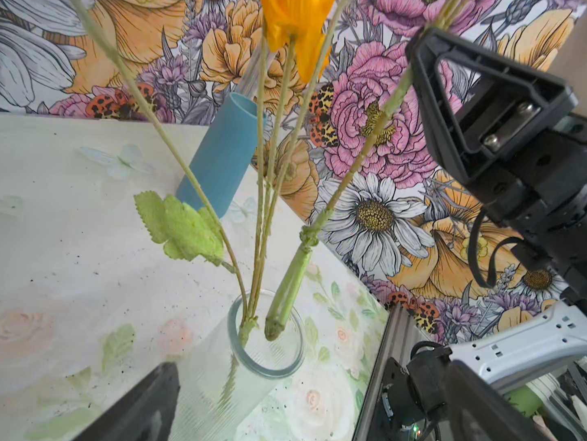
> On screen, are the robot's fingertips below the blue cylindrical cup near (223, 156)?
Yes.
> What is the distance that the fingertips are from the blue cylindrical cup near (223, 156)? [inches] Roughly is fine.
From the end effector fingertips to the blue cylindrical cup near (223, 156) it is 17 in.
